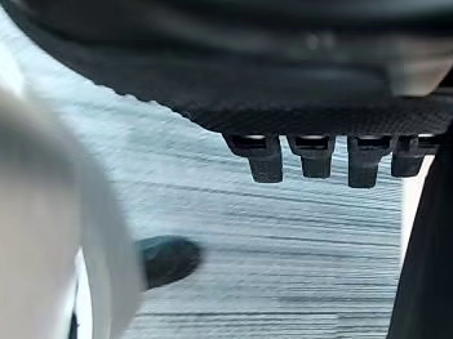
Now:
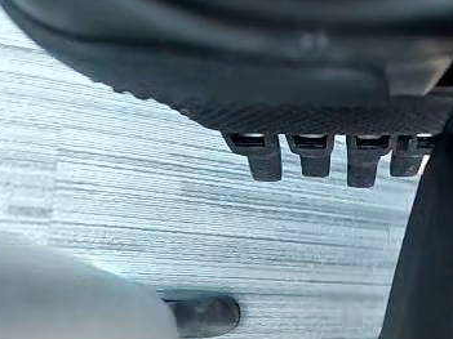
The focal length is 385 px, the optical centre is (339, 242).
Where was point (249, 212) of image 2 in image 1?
[204, 163]
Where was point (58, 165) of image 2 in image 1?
out of view
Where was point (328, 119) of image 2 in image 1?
on the gripper
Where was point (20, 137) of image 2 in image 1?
out of view
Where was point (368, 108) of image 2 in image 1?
on the gripper
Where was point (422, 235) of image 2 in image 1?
on the gripper
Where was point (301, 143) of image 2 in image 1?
on the gripper
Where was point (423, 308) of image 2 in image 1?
on the gripper
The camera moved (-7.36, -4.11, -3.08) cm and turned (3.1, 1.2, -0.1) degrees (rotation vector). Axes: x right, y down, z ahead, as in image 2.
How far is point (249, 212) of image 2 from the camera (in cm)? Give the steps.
Same point in image 1: (204, 163)
Lens distortion: small
Without the rotation = (204, 163) rotated by (-3.1, -1.2, 0.1) degrees = (196, 184)
Disparity in x = 196 − 249 = -53 px
Pixels from centre = 196 − 339 = -143 px
Depth = (focal length × move right − pixels from centre × move ahead) ÷ disparity = (385 × (-7.36) − (-143) × (-3.08)) ÷ (-53) = (-2833.6 − 440.44) ÷ (-53) = -3274.04 ÷ (-53) = 61.8 cm
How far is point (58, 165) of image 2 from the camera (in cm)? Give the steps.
Same point in image 1: out of view, so can't triangulate
Estimated depth ≈ 52.9 cm
